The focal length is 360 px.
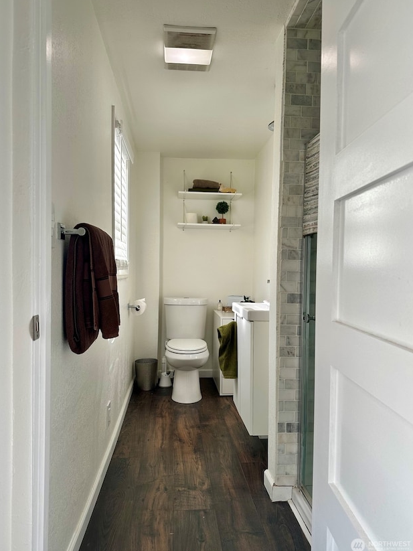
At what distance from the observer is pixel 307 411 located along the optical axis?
5.81 ft

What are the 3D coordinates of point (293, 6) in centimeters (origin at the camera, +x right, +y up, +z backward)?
(39, 121, -162)

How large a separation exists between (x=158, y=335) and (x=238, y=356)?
50.9 inches

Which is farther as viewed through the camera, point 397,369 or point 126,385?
point 126,385

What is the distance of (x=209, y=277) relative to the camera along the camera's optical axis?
3832mm

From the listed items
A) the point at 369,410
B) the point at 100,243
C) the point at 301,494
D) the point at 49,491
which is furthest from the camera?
the point at 301,494

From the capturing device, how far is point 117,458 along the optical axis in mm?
2172

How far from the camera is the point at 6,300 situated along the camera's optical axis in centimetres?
88

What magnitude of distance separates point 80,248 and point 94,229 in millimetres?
95

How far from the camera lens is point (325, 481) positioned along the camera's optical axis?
0.87 meters

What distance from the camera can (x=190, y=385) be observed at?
3.16m

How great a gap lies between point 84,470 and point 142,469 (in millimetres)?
613

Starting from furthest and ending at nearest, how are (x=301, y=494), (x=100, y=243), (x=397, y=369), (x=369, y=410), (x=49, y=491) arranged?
(x=301, y=494) → (x=100, y=243) → (x=49, y=491) → (x=369, y=410) → (x=397, y=369)

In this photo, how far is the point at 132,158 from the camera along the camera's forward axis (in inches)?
123

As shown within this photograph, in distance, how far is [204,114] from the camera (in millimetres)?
2727

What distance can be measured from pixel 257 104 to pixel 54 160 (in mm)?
1853

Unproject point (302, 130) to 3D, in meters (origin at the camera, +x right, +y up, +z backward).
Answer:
(0.48, 0.72, -1.80)

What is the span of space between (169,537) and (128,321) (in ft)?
5.74

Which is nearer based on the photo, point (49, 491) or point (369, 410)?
point (369, 410)

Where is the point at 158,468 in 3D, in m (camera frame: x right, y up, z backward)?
(-0.28, -1.12, -2.08)

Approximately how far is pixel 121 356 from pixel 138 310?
0.54m

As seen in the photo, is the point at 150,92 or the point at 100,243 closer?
the point at 100,243

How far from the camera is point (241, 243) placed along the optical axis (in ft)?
12.6
